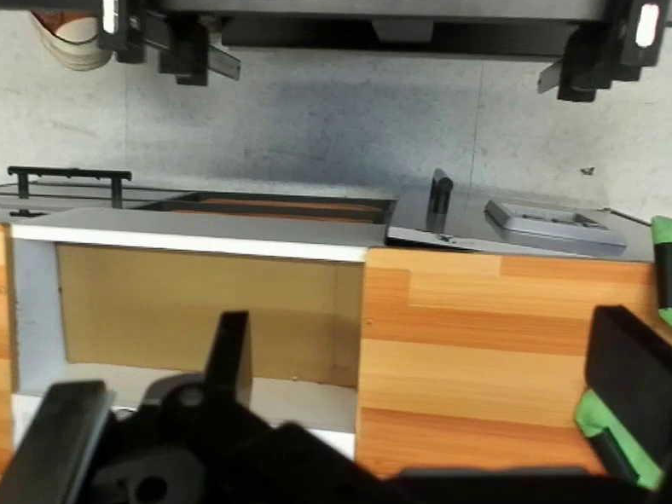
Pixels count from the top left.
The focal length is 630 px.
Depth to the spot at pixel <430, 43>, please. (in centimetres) Depth: 104.3 cm.
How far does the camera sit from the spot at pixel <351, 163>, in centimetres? Around 112.6 cm.
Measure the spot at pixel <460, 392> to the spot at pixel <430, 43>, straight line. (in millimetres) 697 mm
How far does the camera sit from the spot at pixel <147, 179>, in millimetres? Somewhere near 1191 mm.
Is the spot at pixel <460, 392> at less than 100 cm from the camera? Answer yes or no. yes
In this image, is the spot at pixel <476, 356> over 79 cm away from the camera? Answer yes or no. no
